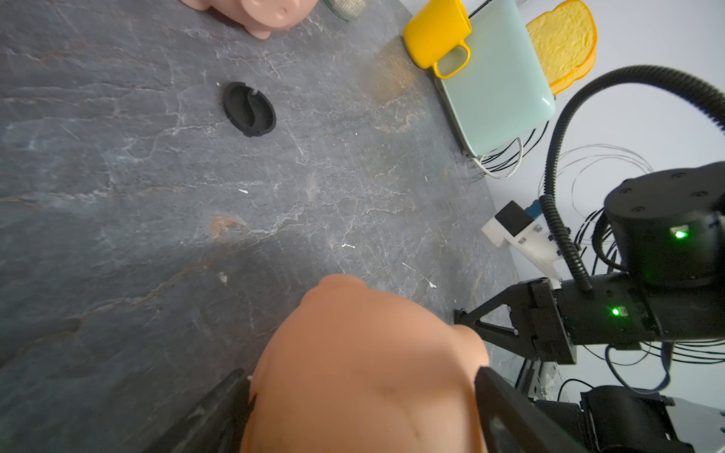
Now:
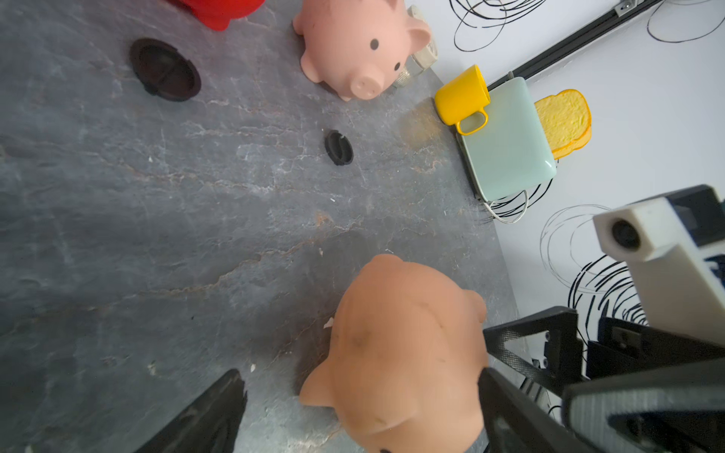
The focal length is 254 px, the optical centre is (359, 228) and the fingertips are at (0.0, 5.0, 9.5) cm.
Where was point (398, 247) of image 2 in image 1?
[362, 236]
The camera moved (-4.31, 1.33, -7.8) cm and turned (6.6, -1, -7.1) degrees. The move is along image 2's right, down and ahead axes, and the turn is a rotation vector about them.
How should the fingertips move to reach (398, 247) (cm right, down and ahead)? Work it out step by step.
Match in image 1: (362, 236)
Lens distortion: small
With the camera's turn undone = (362, 236) rotated by (-6.6, 1, 7.1) degrees = (364, 266)
Parallax in x = 364 - 398 = -34 px
Pixels from centre = 364 - 359 = 5 px
Depth = (focal length · move right - pixels from centre · move ahead) / parallax = (254 · (-4.31) - 5 · (-7.8)) / (-34) = (-1094.74 - (-39)) / (-34) = -1055.74 / (-34) = 31.1 cm
Right of the camera ≈ 4.7 cm
Down from the camera ≈ 2.1 cm
Offset = (right, down, depth) - fingertips = (4.7, 2.1, 31.1) - (0.0, 5.0, 9.5) = (4.7, -2.9, 21.6) cm
Is that point where the fingertips would close? no
